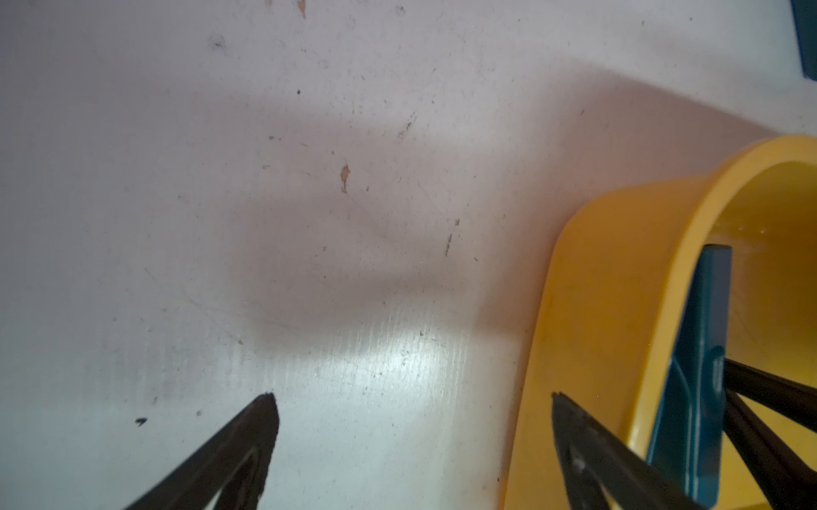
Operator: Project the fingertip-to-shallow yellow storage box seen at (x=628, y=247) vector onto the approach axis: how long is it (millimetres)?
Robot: 26 mm ahead.
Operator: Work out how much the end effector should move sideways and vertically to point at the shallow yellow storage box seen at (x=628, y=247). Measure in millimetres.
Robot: It needs 75 mm to the right and 45 mm up.
